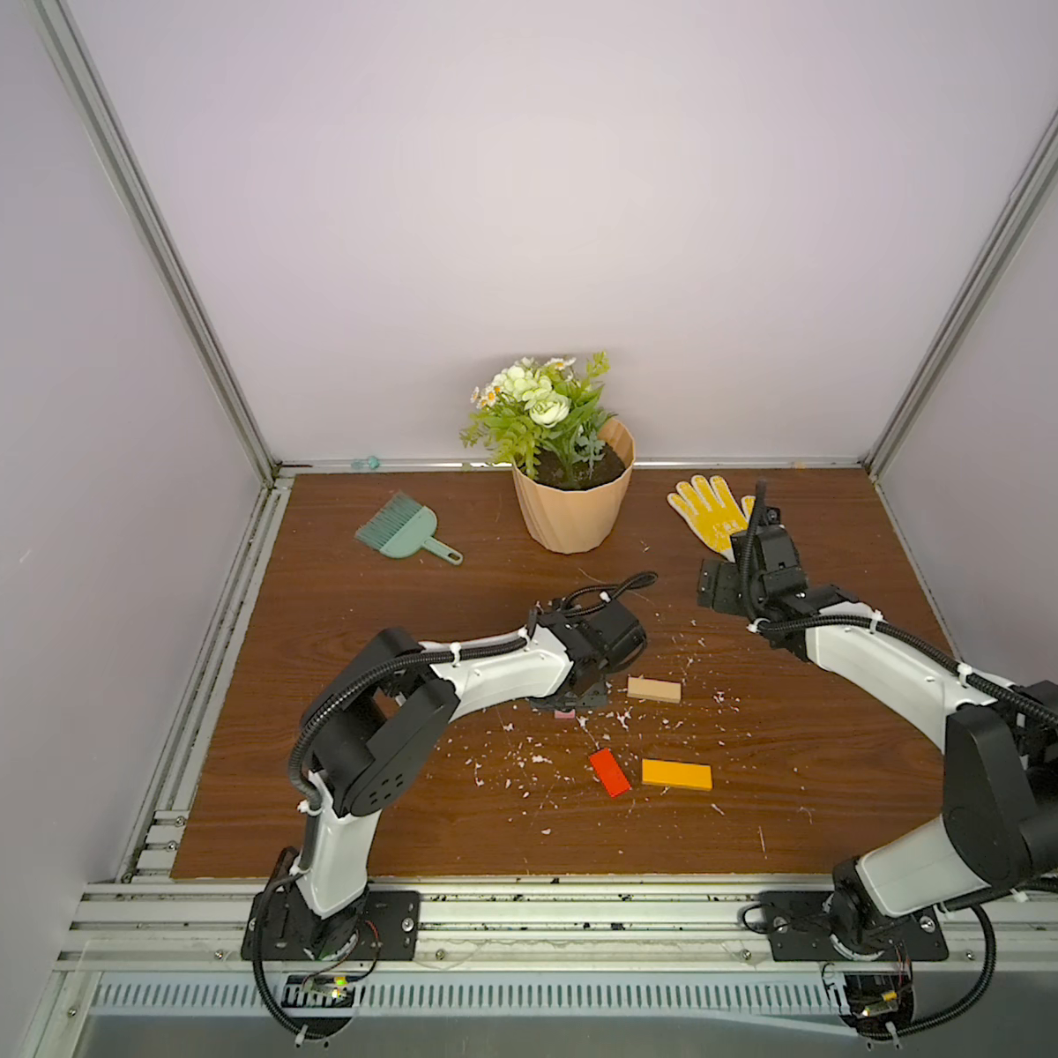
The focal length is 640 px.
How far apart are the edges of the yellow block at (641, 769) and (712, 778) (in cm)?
9.3
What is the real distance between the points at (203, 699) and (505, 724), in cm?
46.5
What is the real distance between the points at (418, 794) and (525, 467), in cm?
48.8
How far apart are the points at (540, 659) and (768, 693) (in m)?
0.473
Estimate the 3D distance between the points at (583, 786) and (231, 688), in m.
0.540
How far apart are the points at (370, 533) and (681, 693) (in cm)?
58.6
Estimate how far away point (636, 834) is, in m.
0.818
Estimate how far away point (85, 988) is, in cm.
72.2
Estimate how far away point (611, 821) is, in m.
0.827
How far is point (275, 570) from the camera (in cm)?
110.1
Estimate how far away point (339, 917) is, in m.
0.646
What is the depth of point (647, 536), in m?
1.124
